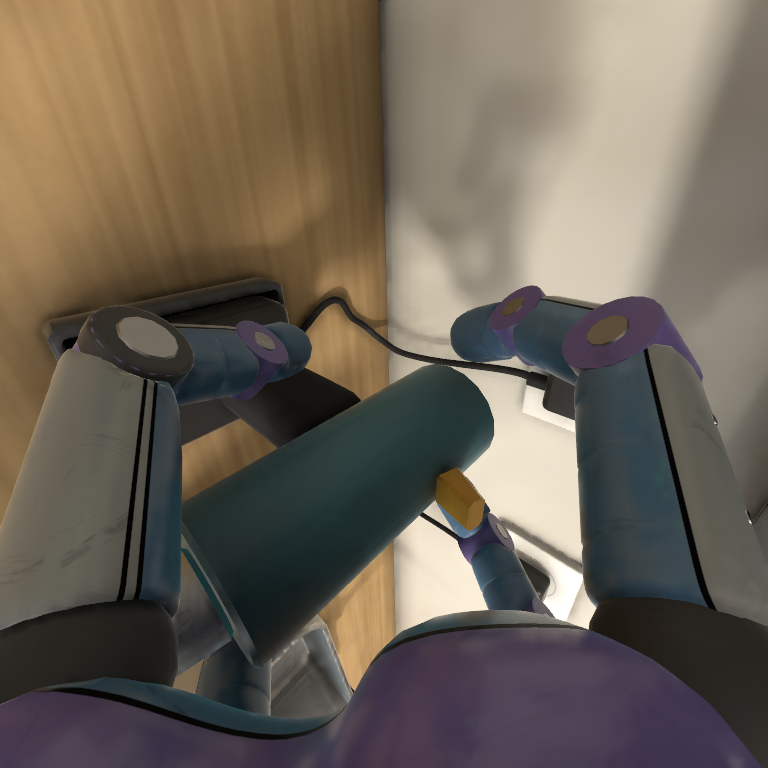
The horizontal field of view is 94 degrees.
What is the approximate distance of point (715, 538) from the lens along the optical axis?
0.153 ft

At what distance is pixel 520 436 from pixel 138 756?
0.321 m

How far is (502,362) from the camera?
0.998ft

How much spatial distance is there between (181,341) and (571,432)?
0.285 meters

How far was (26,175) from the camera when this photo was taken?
0.165 meters

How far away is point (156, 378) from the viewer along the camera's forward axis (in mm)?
77

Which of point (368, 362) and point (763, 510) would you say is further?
point (368, 362)

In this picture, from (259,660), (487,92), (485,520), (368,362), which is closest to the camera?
(259,660)

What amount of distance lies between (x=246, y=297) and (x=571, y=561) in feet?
1.185

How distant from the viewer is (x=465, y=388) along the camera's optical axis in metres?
0.153

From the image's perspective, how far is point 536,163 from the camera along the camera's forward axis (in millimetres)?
231

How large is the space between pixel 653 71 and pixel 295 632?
291 millimetres

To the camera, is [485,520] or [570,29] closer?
[485,520]

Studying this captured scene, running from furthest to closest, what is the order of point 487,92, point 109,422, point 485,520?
point 487,92 > point 485,520 > point 109,422

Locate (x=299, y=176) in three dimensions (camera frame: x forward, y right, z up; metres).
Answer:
(0.259, -0.062, 0.151)

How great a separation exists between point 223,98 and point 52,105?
3.33 inches

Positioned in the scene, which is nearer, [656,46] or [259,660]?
[259,660]

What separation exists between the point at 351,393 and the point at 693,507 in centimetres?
13.4

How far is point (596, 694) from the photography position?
0.96 inches

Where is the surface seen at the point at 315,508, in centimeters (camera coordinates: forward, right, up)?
(10.2, -2.0, -3.6)

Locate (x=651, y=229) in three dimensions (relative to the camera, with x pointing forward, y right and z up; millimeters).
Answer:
(204, 153, 89)

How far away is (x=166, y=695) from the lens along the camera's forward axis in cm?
4.1

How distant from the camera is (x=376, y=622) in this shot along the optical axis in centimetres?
61.3
